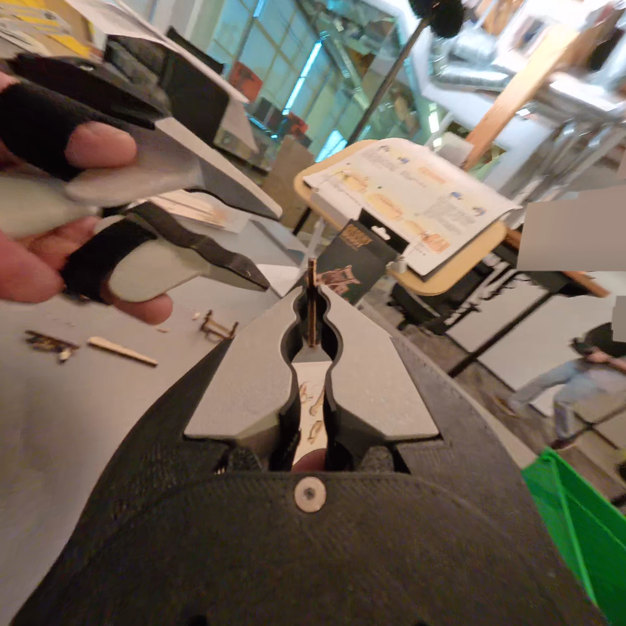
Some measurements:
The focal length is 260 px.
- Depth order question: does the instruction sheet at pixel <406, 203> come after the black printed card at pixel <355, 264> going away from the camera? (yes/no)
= Yes.
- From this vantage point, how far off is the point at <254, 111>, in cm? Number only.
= 482
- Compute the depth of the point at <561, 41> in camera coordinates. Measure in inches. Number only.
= 78
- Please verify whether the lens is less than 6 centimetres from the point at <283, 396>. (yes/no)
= No.
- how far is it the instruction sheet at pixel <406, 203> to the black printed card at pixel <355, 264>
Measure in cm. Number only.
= 18
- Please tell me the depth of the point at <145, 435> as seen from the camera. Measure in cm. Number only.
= 6
